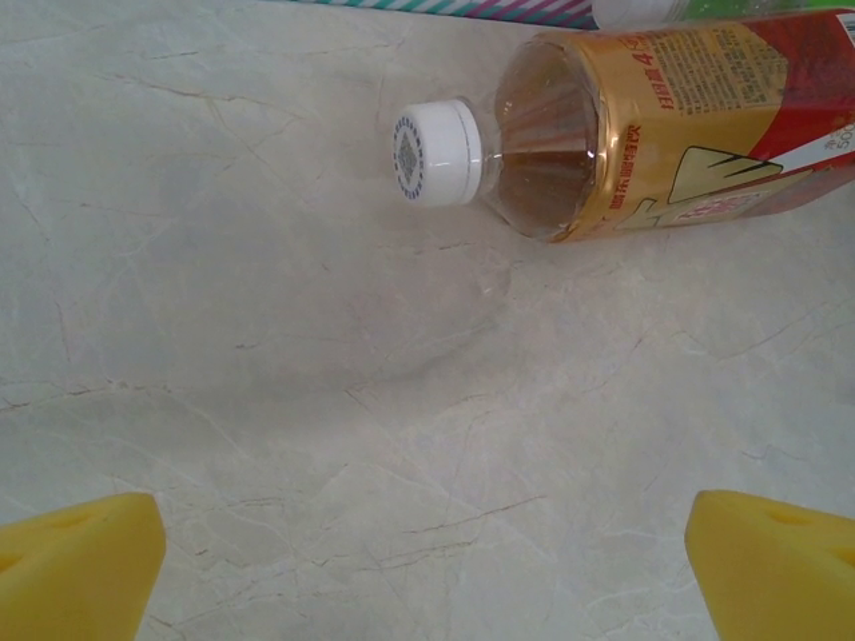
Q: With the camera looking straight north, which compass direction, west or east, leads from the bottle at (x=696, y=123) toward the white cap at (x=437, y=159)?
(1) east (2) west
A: (2) west
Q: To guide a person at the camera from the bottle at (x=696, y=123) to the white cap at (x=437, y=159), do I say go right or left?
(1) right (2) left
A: (2) left
